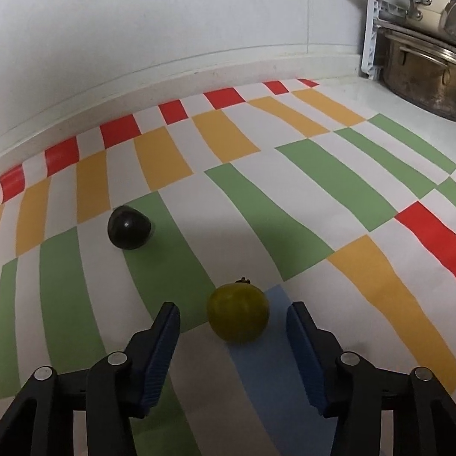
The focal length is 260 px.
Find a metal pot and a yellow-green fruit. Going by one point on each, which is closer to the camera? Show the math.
Metal pot: pixel (430, 76), depth ≈ 25.6 cm
Yellow-green fruit: pixel (239, 317), depth ≈ 10.6 cm
Depths: 10.6 < 25.6
Closer to the camera: yellow-green fruit
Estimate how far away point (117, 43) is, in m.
0.216
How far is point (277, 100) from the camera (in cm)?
29.2
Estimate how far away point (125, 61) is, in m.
0.236
